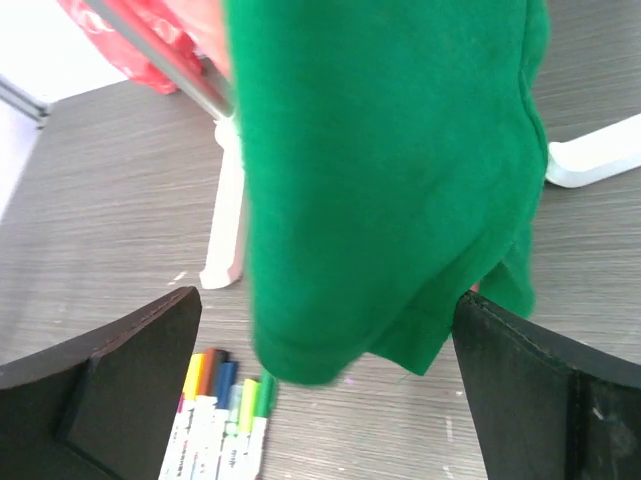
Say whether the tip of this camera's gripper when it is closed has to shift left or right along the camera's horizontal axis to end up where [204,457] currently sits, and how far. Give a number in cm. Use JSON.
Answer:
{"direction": "left", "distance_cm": 9.7}

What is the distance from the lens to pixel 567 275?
0.297 meters

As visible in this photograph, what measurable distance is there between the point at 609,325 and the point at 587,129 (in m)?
0.153

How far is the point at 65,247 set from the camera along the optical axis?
0.593 metres

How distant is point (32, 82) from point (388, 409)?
2.644 feet

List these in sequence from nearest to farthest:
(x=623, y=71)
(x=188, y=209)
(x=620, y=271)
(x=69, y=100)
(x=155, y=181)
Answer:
(x=620, y=271), (x=623, y=71), (x=188, y=209), (x=155, y=181), (x=69, y=100)

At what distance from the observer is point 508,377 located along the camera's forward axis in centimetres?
10.0

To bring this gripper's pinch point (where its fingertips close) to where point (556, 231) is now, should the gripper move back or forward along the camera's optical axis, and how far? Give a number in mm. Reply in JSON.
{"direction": "forward", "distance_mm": 162}

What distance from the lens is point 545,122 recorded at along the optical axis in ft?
1.142

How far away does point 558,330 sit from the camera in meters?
0.286

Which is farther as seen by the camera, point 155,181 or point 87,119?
point 87,119

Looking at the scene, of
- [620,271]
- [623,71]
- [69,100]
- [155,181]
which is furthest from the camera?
[69,100]

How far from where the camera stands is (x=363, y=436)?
316 mm

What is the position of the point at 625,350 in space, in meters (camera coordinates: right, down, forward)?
(0.192, 0.070, 0.264)

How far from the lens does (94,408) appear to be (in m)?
0.085

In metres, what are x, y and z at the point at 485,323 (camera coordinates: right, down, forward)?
(0.044, 0.022, 0.114)

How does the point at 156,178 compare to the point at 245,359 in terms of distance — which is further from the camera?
the point at 156,178

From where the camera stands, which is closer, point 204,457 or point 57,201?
point 204,457

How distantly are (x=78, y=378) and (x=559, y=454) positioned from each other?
0.293ft

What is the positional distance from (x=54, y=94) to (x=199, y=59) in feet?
1.165

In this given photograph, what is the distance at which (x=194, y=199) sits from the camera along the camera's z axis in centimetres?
50.9

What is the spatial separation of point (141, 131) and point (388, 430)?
0.524 m

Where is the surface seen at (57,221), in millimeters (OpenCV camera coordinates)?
(-378, -27, 628)

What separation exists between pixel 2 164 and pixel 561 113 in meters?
0.869

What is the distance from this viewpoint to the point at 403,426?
0.306m

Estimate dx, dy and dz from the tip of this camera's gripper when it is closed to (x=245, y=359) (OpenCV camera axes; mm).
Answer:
(-67, 88, 241)

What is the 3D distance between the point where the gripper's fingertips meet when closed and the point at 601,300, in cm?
23.0
